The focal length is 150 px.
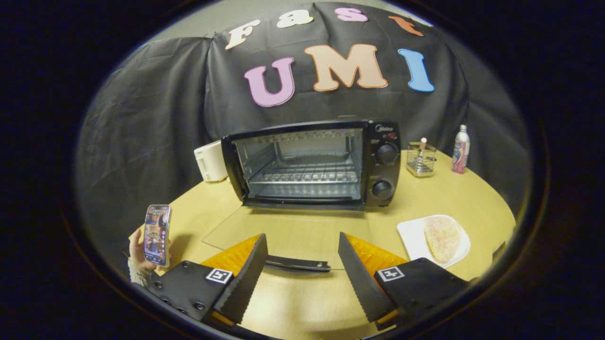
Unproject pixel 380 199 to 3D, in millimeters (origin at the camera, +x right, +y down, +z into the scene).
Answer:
(138, 48, 260)

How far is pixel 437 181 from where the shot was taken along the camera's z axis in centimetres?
34.9

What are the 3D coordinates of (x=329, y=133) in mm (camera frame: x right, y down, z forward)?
(38, -81, 242)

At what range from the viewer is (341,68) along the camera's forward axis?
1.671 feet

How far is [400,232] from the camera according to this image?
0.691ft

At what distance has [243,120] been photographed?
763 mm

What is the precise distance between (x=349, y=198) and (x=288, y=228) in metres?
0.136

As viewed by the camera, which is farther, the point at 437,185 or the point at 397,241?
the point at 437,185

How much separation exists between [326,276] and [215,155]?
57.5 centimetres

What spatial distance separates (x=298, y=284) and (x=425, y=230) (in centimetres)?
23.0

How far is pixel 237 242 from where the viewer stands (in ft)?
0.786

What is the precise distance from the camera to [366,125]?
0.714 feet

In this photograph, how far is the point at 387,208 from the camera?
0.291 m

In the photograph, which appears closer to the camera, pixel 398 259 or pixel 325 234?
pixel 398 259

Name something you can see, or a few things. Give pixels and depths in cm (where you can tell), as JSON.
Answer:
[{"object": "toaster oven", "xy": [315, 163], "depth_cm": 47.2}, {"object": "door handle", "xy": [297, 264], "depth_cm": 16.4}, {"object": "plate", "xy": [411, 236], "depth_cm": 19.4}, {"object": "counter", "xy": [449, 193]}]

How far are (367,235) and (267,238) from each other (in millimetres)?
174

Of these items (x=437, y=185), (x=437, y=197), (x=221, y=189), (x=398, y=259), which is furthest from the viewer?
(x=221, y=189)

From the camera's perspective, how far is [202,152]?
50.2 cm
